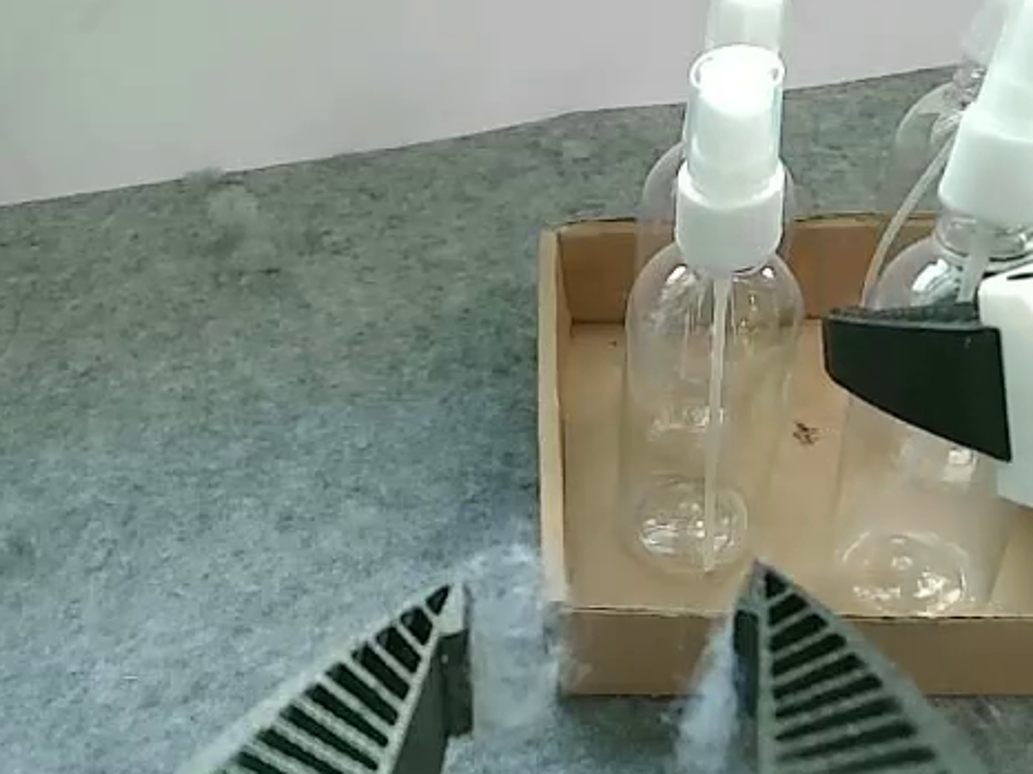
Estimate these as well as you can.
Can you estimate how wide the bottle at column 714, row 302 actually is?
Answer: roughly 0.039 metres
